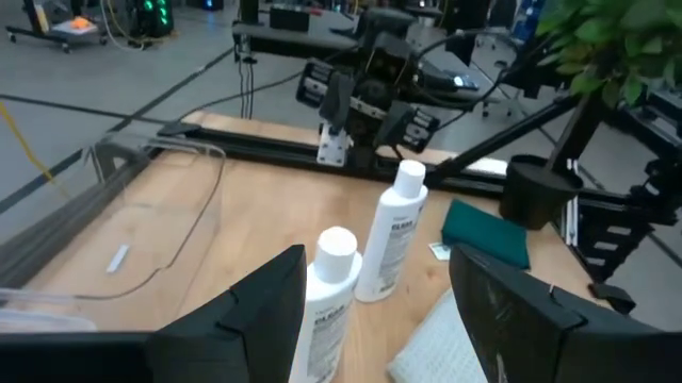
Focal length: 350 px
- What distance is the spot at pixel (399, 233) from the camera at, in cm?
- 36.2cm
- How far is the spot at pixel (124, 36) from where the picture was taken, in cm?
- 398.0cm
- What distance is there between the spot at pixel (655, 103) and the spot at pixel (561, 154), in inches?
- 14.1in
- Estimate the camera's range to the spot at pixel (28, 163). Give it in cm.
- 191.2cm
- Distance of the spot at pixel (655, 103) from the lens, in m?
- 0.738m
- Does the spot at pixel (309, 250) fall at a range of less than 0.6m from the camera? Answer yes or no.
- yes
